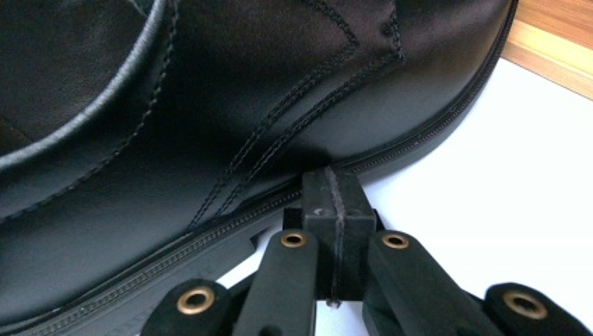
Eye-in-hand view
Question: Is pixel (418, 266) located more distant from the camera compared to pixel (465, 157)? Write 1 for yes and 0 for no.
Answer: 0

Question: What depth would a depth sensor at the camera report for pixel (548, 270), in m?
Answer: About 0.107 metres

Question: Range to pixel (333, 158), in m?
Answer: About 0.098 metres

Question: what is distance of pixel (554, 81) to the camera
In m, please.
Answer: About 0.151 metres

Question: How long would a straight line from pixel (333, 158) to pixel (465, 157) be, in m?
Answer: About 0.073 metres

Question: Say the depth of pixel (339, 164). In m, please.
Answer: About 0.103 metres

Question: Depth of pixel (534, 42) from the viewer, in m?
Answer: About 0.156 metres

